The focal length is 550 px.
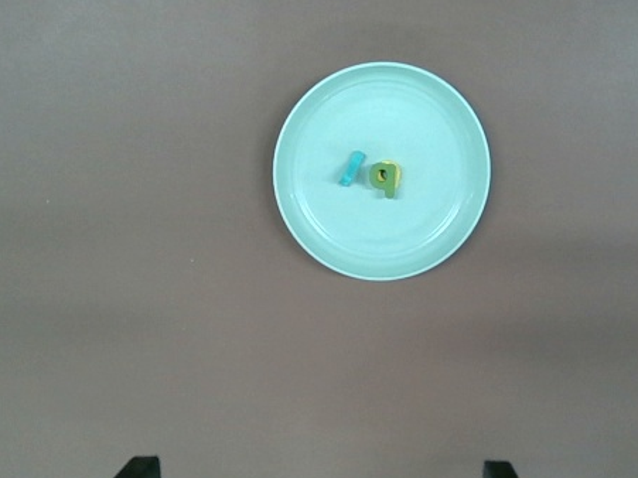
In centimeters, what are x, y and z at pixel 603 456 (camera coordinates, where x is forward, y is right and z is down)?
(57.8, 32.1, 24.5)

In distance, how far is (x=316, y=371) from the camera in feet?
1.897

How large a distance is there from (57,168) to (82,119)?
0.055 meters

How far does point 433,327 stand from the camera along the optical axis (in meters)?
0.557

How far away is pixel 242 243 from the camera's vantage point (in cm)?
55.1

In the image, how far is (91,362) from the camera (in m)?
0.593

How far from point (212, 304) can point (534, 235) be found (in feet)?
1.086

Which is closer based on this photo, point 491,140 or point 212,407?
point 491,140

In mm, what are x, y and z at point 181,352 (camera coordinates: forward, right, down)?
(584, -144, 121)

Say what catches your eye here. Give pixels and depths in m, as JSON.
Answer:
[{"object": "green plate", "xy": [330, 224], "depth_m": 0.533}]

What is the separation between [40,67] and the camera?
526mm

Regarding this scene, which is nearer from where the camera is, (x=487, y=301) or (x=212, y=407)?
(x=487, y=301)

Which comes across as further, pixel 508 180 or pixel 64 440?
pixel 64 440

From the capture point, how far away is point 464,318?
553mm

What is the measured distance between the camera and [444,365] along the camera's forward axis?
1.857 ft

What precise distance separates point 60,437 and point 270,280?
0.306 metres

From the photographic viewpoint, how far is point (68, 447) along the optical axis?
24.42 inches

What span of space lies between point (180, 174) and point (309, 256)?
0.146m
